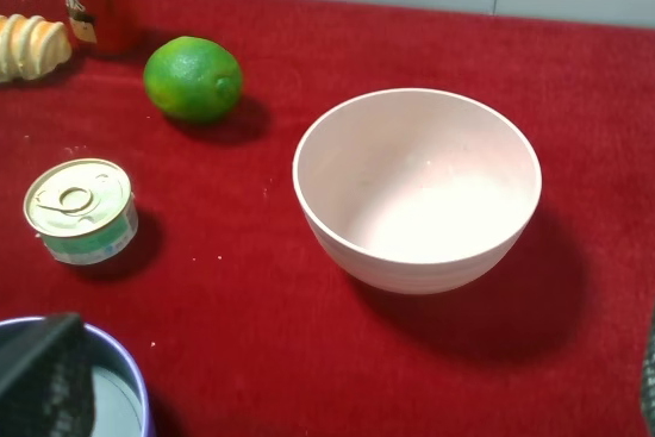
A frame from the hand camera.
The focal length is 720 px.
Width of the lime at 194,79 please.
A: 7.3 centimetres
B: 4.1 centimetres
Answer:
A
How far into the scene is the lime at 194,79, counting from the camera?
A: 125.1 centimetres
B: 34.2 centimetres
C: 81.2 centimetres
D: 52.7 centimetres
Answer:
D
